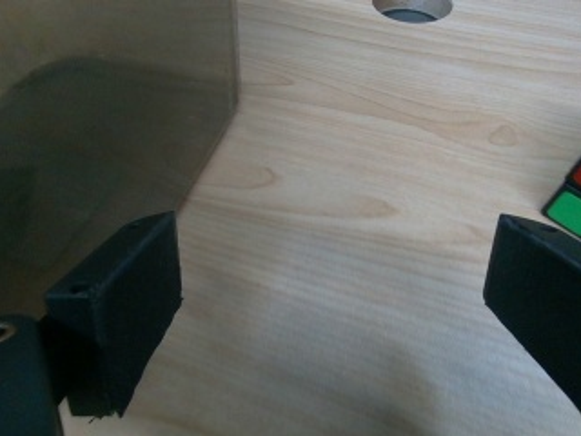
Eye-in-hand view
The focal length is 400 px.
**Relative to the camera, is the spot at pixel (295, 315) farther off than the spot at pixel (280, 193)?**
Nope.

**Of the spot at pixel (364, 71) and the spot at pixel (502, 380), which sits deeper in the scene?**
I think the spot at pixel (364, 71).

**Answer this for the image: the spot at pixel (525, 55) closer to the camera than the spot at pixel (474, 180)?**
Nope.

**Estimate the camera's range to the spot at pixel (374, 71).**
Around 208 mm.

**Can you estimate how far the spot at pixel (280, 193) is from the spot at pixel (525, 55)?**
It comes to 161 mm.

